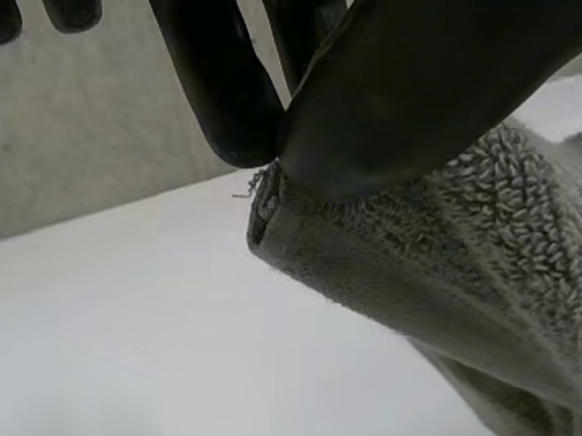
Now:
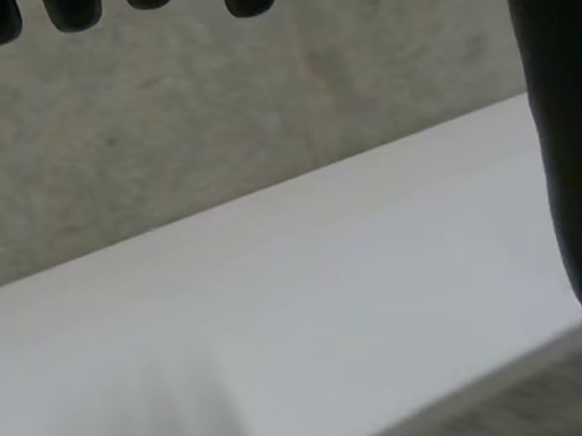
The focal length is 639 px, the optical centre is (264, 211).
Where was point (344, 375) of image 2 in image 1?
[175, 352]
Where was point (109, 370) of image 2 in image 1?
out of view
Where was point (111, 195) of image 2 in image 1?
[3, 195]
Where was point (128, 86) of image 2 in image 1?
[25, 98]
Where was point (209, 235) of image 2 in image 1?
[90, 236]
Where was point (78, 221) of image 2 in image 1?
out of view
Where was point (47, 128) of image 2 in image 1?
out of view
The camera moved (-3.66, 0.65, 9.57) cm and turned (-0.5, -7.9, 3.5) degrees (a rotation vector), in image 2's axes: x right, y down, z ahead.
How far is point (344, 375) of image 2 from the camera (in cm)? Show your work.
Match in image 1: (175, 352)
Lens distortion: small
With the camera's turn undone = (175, 352) rotated by (0.5, 7.9, -3.5) degrees = (272, 347)
Disparity in x = 272 − 344 = -72 px
Pixels from centre = 272 − 264 = 8 px
Depth = (focal length × move right − pixels from centre × move ahead) ÷ disparity = (639 × (-3.66) − 8 × 9.57) ÷ (-72) = (-2338.74 − 76.56) ÷ (-72) = -2415.3 ÷ (-72) = 33.5 cm
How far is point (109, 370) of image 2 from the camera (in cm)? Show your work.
Match in image 1: out of view, so can't triangulate
Depth ≈ 40.4 cm
